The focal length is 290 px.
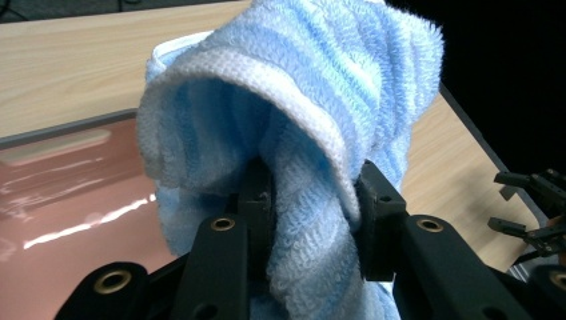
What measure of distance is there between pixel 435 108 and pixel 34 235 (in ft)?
2.085

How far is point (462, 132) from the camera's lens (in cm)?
55.6

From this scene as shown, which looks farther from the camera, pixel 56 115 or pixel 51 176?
pixel 56 115

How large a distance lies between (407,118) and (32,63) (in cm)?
43.2

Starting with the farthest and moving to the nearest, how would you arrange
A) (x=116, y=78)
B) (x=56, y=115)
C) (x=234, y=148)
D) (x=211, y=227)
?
1. (x=116, y=78)
2. (x=56, y=115)
3. (x=234, y=148)
4. (x=211, y=227)

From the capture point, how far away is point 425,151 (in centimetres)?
50.2

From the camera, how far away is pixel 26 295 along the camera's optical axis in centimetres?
26.2

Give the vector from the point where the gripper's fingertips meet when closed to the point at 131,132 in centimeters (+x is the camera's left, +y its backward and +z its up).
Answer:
(15.9, -17.1, 3.5)

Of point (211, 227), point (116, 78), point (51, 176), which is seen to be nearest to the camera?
point (211, 227)

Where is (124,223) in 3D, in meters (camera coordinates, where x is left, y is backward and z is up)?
(0.170, -0.309, -0.068)

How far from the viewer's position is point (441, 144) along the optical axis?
52.3cm

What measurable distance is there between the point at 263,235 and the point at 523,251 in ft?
1.916

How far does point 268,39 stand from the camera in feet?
0.244

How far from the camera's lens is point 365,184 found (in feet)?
0.277

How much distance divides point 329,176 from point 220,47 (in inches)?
1.77

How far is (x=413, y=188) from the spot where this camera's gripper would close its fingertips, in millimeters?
396

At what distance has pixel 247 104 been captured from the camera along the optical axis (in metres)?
0.092

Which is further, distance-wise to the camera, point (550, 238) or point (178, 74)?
point (550, 238)

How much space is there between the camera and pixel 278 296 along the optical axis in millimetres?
75

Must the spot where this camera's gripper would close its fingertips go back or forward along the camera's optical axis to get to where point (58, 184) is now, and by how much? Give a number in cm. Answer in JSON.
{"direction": "forward", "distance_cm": 17.9}

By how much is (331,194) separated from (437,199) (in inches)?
17.81

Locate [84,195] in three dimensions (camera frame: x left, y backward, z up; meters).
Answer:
(0.212, -0.307, -0.037)

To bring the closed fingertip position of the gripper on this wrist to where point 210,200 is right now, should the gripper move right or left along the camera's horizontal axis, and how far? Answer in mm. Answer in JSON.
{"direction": "left", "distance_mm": 36}

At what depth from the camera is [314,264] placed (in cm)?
7.4

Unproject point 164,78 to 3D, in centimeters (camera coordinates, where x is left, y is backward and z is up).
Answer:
(3.2, -7.8, 2.2)

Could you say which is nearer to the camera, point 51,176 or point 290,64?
point 290,64

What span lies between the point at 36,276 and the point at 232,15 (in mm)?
431
